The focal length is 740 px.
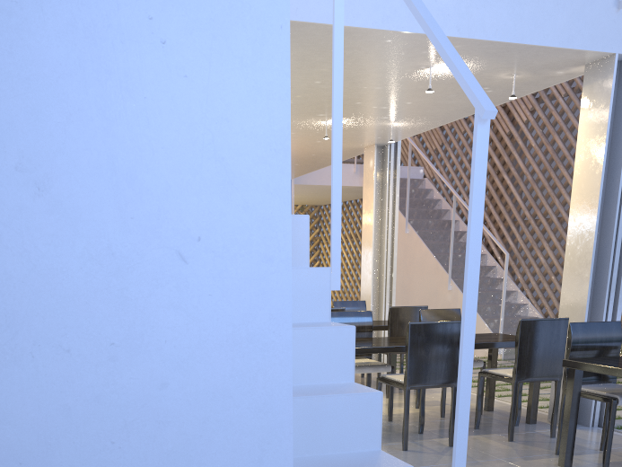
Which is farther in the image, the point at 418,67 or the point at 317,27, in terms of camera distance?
the point at 418,67

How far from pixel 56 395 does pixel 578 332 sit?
87.0 inches

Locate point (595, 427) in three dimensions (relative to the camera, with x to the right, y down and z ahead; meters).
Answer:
(1.08, 0.70, 2.75)

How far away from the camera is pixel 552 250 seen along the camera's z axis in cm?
553

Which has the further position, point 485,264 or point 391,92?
point 485,264

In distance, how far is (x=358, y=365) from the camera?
285 cm

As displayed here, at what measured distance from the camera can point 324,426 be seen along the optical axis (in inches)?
43.3

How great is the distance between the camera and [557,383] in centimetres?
259

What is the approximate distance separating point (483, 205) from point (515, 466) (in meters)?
1.46

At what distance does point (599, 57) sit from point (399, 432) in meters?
1.38

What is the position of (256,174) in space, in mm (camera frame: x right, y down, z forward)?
(-27, -26, 396)

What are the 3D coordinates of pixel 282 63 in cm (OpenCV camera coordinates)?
(-1, -7, 40)

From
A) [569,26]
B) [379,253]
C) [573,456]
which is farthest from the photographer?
[379,253]

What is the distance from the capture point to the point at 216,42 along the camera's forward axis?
39 centimetres

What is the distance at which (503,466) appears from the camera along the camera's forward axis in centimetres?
217

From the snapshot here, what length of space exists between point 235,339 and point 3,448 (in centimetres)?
13

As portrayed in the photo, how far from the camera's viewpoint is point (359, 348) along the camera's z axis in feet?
8.43

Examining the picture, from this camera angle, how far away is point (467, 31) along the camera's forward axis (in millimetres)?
2607

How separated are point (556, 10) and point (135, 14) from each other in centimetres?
254

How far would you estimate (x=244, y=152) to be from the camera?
0.40 meters

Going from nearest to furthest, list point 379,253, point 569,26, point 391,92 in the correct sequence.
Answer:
point 569,26, point 391,92, point 379,253

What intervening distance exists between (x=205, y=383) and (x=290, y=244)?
8 cm

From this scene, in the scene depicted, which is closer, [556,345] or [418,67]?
[556,345]
